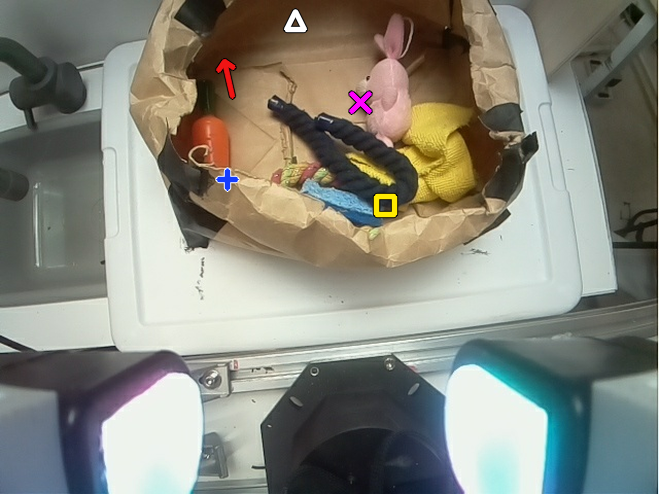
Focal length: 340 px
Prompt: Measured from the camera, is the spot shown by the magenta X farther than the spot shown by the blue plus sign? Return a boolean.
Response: True

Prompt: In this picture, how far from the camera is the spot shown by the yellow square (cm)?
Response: 27.3 centimeters.

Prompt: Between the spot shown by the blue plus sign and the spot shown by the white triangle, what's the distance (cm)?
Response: 18.9 centimeters.

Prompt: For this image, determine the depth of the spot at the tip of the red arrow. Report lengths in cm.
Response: 30.8 centimeters.

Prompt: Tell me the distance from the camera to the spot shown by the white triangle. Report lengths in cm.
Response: 29.6 centimeters.

